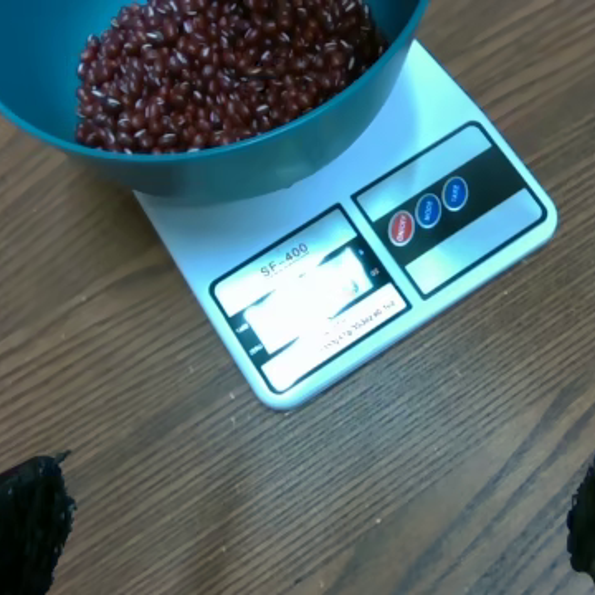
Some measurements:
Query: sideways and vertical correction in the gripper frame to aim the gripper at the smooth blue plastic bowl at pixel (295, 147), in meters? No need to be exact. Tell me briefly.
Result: It's 0.01 m to the left and 0.04 m up.
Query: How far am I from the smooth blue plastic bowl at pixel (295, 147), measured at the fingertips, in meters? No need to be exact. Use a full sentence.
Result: From the fingertips, the distance to the smooth blue plastic bowl at pixel (295, 147) comes to 0.11 m.
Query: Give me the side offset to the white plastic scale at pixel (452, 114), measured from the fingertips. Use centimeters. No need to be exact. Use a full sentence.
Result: To line the gripper up with the white plastic scale at pixel (452, 114), it needs to move 6 cm to the right.
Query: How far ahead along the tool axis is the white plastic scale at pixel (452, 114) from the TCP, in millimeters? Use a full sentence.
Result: Along where the gripper points, the separation between its tips and the white plastic scale at pixel (452, 114) is 185 mm.
